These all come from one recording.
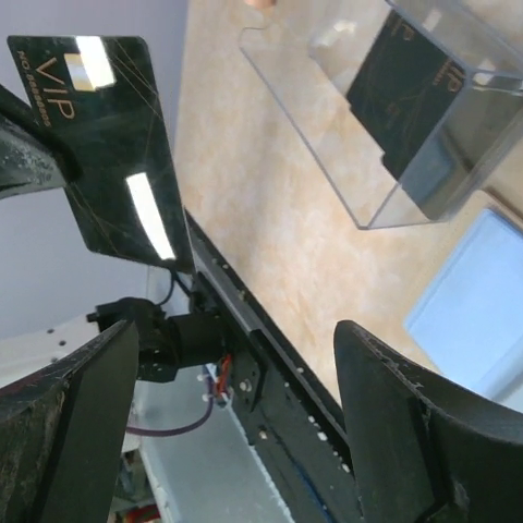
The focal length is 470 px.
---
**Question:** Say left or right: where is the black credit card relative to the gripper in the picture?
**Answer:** Left.

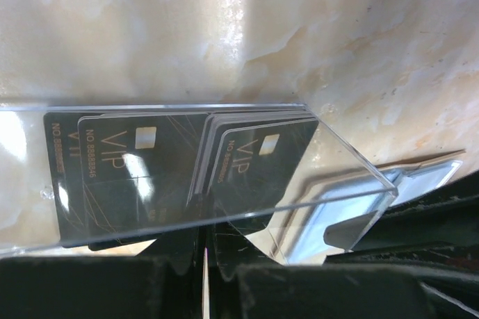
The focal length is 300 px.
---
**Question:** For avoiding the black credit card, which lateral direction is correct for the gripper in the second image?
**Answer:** Right.

